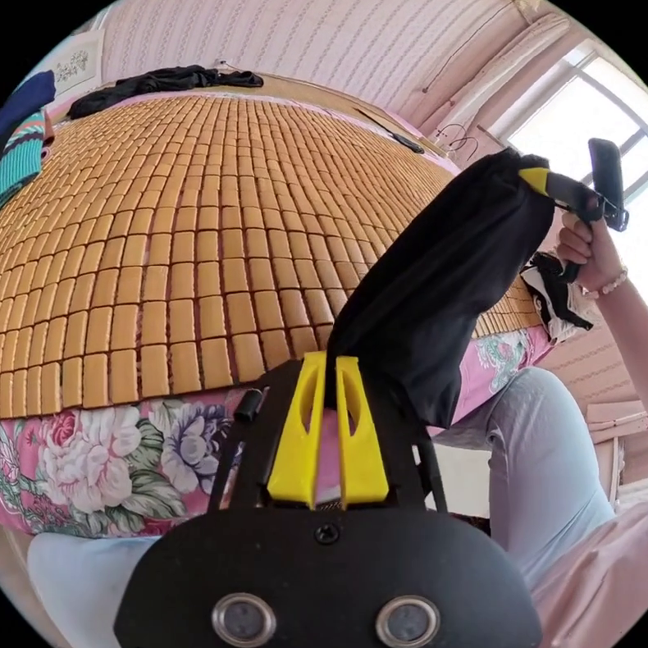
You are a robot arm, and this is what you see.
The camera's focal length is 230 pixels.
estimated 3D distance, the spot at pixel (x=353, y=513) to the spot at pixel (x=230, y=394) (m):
0.150
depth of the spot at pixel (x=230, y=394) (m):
0.170
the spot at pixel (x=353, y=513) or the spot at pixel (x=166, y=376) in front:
spot at pixel (x=353, y=513)
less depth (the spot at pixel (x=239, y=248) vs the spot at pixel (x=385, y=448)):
spot at pixel (x=385, y=448)
